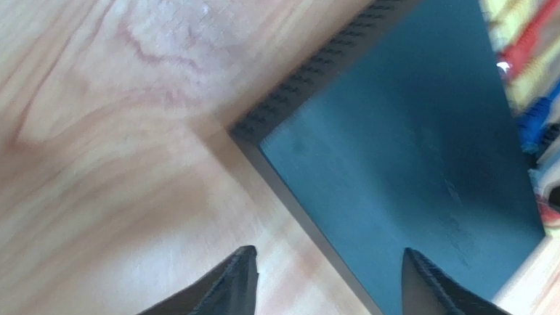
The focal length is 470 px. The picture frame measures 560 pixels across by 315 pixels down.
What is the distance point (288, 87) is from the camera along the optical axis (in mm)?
159

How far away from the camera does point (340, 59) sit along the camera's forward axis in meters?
0.156

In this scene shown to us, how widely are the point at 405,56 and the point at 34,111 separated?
0.112 metres

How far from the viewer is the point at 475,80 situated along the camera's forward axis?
179mm

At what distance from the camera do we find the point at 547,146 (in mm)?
232

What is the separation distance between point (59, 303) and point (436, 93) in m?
0.144

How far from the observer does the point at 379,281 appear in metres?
0.181

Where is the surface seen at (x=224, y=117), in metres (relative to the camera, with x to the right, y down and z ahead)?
(-0.018, -0.013, 0.160)

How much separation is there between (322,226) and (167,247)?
0.173ft

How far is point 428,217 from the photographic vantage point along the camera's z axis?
0.612 feet

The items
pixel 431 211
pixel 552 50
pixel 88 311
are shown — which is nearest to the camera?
pixel 88 311

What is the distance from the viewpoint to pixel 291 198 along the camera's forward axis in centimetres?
15.6

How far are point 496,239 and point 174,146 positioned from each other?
0.156 meters

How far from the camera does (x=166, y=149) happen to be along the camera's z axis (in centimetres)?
15.3

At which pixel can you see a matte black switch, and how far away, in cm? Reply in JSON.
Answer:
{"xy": [404, 142], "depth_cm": 16.9}

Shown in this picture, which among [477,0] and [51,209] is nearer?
[51,209]

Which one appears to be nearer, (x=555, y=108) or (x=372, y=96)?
(x=372, y=96)

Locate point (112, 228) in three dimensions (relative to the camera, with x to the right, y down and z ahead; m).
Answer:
(-0.051, 0.022, 0.151)
